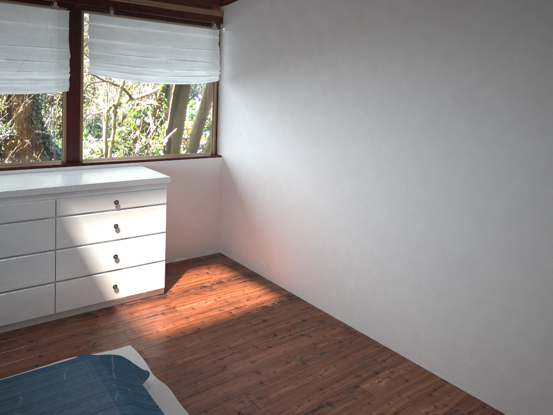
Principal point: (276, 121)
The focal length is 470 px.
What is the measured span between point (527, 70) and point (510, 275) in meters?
0.98

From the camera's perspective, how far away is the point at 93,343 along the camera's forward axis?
2.80 m

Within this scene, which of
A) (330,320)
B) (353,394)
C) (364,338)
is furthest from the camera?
(330,320)

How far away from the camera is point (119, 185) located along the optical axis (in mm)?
3218

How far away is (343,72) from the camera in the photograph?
3.14 m

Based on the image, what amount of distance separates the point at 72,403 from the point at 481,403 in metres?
1.93

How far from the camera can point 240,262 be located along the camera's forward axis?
4.18 m

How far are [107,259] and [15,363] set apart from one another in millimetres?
794

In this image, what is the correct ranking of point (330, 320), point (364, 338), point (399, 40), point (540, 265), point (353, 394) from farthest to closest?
point (330, 320), point (364, 338), point (399, 40), point (353, 394), point (540, 265)

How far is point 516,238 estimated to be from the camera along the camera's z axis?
224 cm

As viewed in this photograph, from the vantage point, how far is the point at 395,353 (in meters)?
2.81

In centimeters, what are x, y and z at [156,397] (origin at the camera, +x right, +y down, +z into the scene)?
(-58, 135, 230)

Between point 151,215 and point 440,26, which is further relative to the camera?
point 151,215

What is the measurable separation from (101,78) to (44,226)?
4.31ft

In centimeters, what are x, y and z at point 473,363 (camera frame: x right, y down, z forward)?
(101, 124, 242)

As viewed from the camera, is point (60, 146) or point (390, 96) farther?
point (60, 146)

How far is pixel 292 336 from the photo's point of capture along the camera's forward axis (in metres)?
2.96

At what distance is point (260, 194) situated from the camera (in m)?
3.92

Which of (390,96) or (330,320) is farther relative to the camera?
(330,320)

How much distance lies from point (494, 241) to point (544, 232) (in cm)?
25

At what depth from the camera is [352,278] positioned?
3.09 m

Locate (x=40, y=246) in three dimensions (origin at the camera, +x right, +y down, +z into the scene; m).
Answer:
(-1.48, 0.77, 2.94)

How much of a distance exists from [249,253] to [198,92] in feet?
4.96
